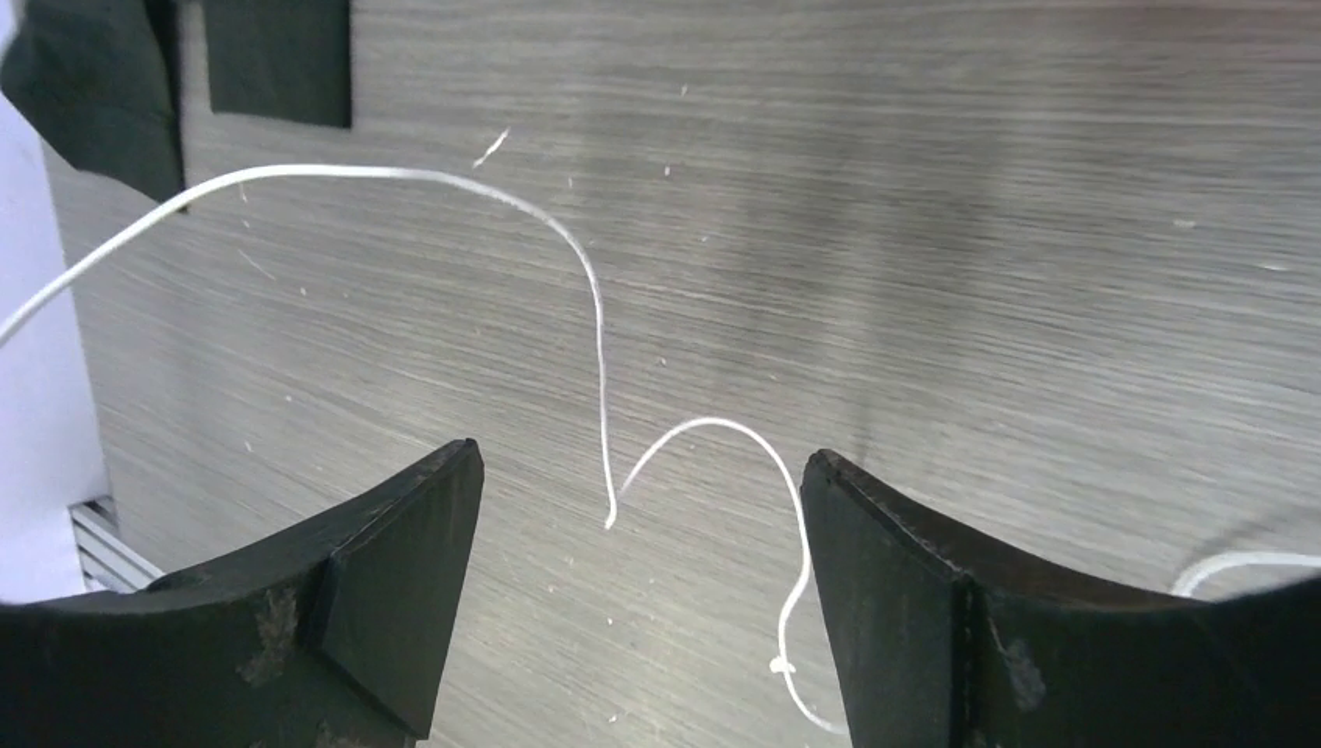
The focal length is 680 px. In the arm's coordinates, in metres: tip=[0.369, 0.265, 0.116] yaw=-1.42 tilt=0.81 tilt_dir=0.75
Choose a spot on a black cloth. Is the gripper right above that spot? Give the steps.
Black cloth: pixel (89, 69)
Spot straight below the gripper: (793, 375)
Gap right in the picture ≈ -0.416 m
Gap up in the picture ≈ 0.139 m
Picture right, in the arm's axes = (cos(yaw), sin(yaw)) = (cos(-1.42), sin(-1.42)) = (0.150, -0.989)
Picture up, in the arm's axes = (-sin(yaw), cos(yaw)) = (0.989, 0.150)
Move = gap right × picture right + gap up × picture up = -0.416 × (0.150, -0.989) + 0.139 × (0.989, 0.150) = (0.075, 0.432) m
New position = tip + move = (0.369, 0.265) + (0.075, 0.432) = (0.444, 0.697) m
Distance to move = √(0.075² + 0.432²) = 0.438 m
Lined up (within 0.02 m)? 0.438 ≥ 0.02, so no
